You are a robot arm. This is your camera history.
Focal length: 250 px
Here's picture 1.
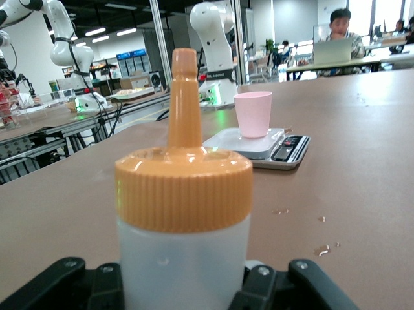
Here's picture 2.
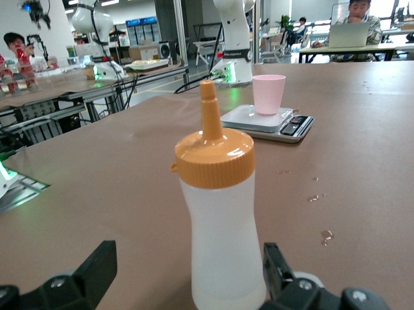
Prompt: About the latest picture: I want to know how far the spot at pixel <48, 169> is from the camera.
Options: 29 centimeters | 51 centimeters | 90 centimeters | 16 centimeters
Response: 51 centimeters

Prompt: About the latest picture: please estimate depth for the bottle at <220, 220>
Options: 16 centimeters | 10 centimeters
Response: 16 centimeters

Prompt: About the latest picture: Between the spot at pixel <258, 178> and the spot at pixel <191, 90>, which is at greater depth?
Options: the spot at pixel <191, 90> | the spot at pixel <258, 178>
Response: the spot at pixel <191, 90>

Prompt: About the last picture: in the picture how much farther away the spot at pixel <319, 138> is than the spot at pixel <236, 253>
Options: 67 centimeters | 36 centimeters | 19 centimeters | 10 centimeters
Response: 36 centimeters

